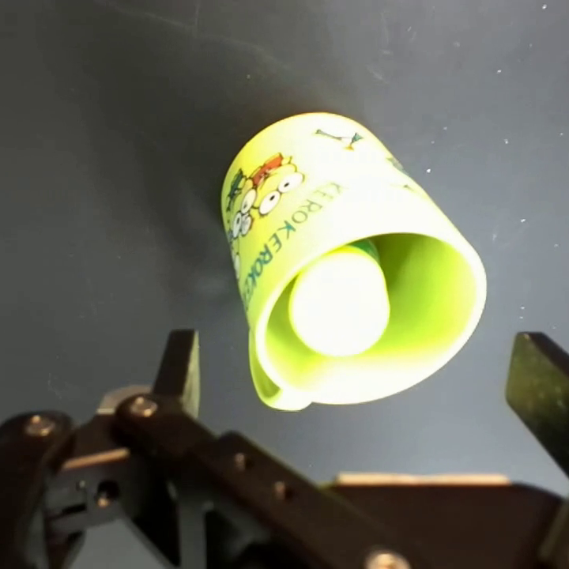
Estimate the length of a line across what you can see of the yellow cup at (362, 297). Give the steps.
Actual size ≈ 12.2 cm
Opposite edges: (329, 113), (381, 398)
Size in pixels = √((381 − 329)² + (398 − 113)²) = 290 px
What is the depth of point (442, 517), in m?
0.09
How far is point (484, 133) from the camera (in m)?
0.28
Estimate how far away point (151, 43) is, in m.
0.23
